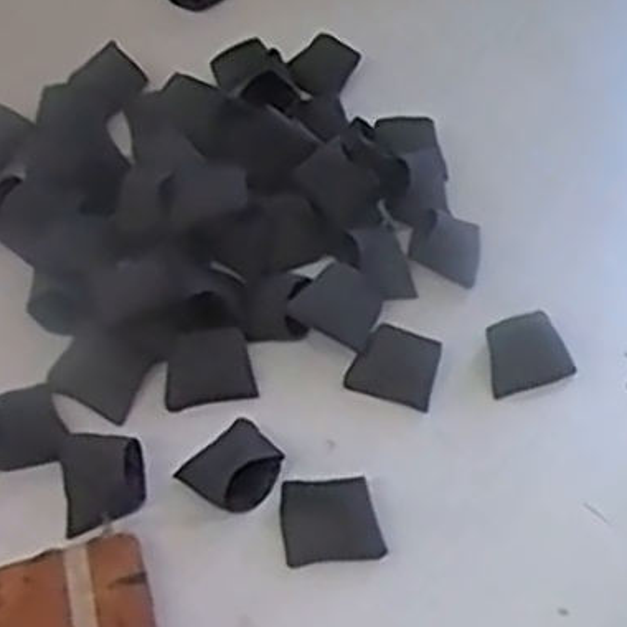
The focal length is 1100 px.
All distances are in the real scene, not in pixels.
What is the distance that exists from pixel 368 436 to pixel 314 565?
7.0cm

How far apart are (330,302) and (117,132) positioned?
0.187 metres

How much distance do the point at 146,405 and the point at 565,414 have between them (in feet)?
0.671

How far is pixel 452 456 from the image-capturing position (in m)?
0.532

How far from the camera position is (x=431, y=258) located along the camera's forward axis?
0.585 meters

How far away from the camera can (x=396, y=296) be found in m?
0.573

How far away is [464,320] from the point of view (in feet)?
1.881

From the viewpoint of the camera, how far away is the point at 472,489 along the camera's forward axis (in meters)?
0.521

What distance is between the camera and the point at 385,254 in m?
0.576

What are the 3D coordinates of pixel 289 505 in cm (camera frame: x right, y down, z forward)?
(-1.0, 8.5, 50.7)

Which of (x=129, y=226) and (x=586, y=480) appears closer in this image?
(x=586, y=480)

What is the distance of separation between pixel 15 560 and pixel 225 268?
0.566ft

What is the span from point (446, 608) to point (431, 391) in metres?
0.105

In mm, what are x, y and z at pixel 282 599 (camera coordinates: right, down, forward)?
(-12, 122, 491)

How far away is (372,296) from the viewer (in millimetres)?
566

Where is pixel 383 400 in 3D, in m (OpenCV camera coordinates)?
(0.035, 0.042, 0.547)

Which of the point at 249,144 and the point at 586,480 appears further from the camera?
the point at 249,144

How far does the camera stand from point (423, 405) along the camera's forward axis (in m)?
0.546

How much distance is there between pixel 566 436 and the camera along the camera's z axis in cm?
53.9

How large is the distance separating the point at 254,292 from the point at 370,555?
14.7 centimetres
